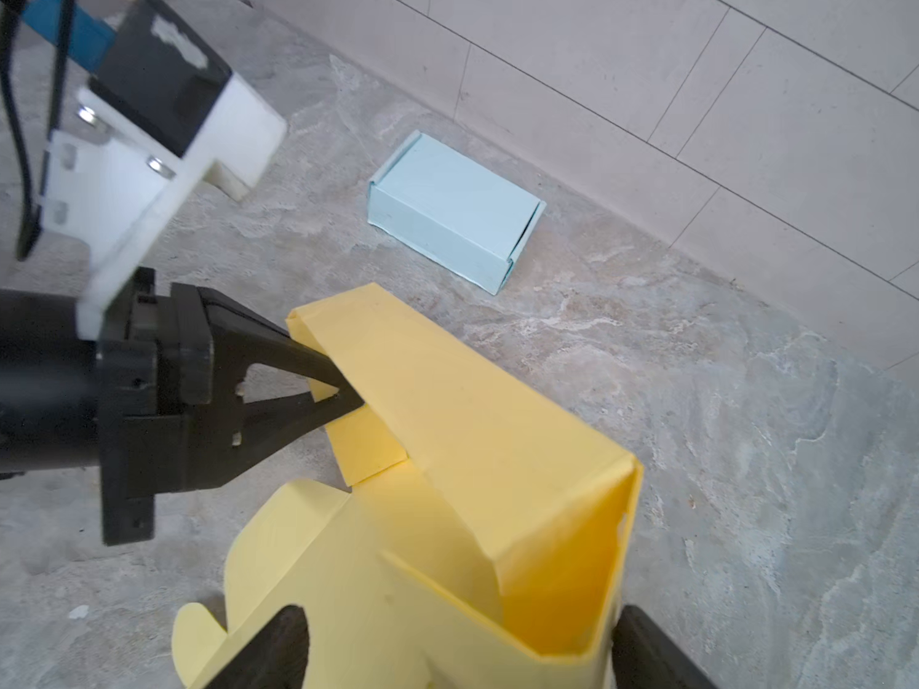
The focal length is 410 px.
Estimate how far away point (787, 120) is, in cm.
42.1
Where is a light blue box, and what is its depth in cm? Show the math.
Location: (442, 204)
Edge pixels: (380, 168), (522, 250)
Apparent size = √((522 - 380)² + (250 - 168)²) = 164 px
Actual size ≈ 15.8 cm
Depth = focal length × actual size / apparent size = 410 × 15.8 / 164 = 39.5 cm
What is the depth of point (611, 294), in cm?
46.1
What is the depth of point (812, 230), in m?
0.473
